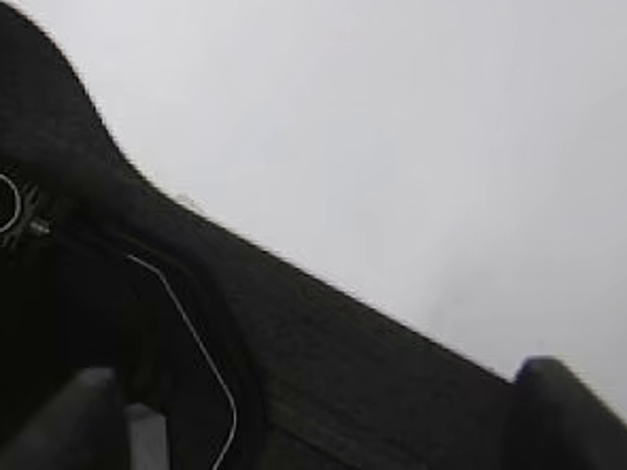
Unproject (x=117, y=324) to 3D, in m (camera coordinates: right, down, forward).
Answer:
(-0.159, 0.073, 0.853)

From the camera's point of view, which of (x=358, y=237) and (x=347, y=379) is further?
(x=347, y=379)

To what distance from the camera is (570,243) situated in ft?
0.87

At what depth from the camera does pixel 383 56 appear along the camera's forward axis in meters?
0.27

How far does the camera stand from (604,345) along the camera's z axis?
26.5cm

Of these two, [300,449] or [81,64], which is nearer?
[81,64]

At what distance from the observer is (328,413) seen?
0.96 m

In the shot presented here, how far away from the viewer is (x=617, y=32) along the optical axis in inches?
10.36

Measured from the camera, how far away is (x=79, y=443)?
0.10 m

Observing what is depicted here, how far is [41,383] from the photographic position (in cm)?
72.9

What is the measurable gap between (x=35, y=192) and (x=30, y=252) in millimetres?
48

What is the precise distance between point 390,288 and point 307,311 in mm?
693

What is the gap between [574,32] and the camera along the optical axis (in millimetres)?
263

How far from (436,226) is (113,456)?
16.6 cm

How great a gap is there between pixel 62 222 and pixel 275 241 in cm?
60.5

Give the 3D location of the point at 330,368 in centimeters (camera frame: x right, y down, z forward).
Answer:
(1.6, 12.3, 95.9)

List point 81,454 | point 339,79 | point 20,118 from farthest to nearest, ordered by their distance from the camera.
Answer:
point 20,118, point 339,79, point 81,454

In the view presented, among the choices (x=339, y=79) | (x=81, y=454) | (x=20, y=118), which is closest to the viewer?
(x=81, y=454)

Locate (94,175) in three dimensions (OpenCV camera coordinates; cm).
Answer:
(-19.9, -5.4, 95.3)

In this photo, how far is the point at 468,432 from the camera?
0.96 metres

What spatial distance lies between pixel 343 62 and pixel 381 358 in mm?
711

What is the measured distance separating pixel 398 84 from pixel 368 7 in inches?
0.82

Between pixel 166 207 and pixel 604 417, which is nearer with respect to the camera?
pixel 604 417
